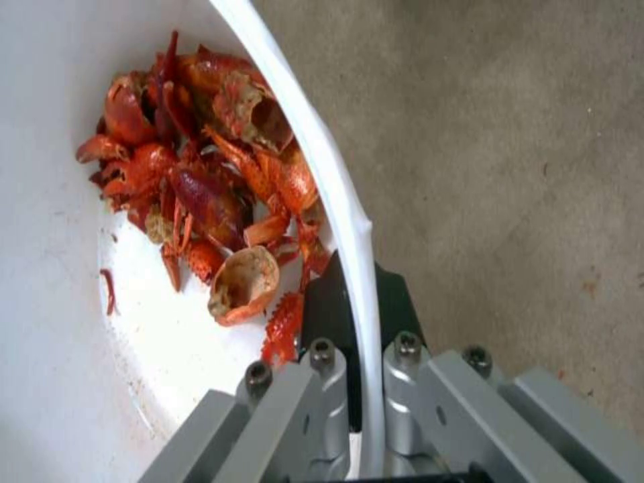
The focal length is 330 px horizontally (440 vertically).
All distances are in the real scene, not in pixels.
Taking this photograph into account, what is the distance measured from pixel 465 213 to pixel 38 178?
2.234 feet

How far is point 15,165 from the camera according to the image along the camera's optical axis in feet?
0.565

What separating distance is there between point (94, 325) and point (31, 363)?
33mm

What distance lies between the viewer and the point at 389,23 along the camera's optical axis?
0.685 metres

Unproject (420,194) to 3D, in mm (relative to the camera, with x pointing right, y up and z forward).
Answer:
(212, 79, 718)

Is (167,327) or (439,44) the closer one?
(167,327)

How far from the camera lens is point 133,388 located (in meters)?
0.211

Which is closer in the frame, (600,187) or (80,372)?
(80,372)

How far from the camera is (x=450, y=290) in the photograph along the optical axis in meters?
0.727

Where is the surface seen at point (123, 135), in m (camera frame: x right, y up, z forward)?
(-0.110, 0.044, 0.177)

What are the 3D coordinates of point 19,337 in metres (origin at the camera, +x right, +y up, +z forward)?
(-0.177, -0.041, 0.186)

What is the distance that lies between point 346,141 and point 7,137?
653 mm

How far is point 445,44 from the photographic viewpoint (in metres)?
0.648

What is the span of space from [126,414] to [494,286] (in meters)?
0.681

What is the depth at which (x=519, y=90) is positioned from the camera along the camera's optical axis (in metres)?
0.608

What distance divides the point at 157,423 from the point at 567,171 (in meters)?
0.703

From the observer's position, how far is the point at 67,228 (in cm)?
19.6

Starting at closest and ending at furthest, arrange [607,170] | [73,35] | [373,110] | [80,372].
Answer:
[73,35], [80,372], [607,170], [373,110]

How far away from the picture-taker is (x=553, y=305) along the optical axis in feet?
2.117

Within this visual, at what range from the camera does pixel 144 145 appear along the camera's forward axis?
17.9 centimetres

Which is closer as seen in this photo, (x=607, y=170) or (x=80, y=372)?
(x=80, y=372)

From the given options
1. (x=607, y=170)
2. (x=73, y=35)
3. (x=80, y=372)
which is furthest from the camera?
(x=607, y=170)

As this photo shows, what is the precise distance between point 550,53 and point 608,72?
0.093 meters
